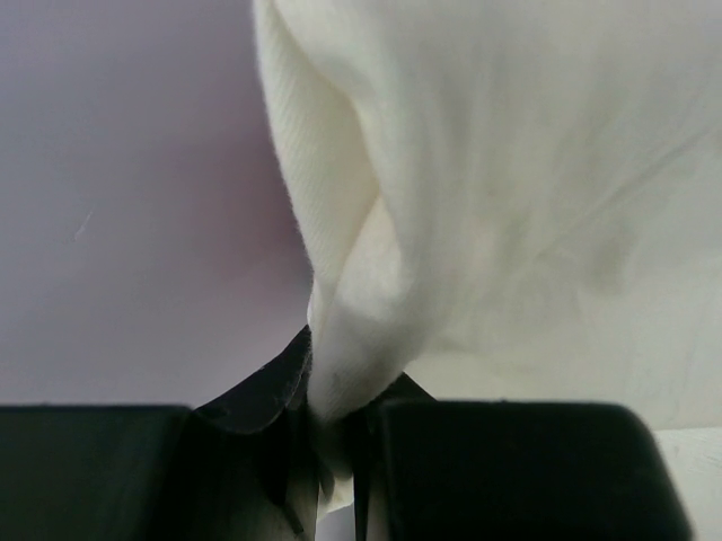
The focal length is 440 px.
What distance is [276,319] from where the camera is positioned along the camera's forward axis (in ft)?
1.27

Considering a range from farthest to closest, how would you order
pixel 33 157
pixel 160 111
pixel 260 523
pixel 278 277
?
pixel 278 277 → pixel 160 111 → pixel 33 157 → pixel 260 523

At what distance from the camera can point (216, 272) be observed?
32.3 centimetres

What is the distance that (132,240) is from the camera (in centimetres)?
26.4

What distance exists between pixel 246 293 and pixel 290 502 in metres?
0.28

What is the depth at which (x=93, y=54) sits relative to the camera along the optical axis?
23.2cm

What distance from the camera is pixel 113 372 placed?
0.864 ft

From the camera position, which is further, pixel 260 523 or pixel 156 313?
pixel 156 313

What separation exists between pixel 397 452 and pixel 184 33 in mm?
313

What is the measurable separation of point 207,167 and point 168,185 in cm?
3.4

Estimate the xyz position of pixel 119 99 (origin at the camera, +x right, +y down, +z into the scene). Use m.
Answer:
(-0.134, -0.101, 0.247)

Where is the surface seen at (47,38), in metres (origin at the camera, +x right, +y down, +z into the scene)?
(-0.151, -0.117, 0.214)

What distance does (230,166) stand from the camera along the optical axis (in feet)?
1.06

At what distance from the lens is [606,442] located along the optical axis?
1.31 inches

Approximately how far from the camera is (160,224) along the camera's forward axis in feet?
0.92

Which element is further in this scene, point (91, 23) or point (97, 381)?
point (97, 381)
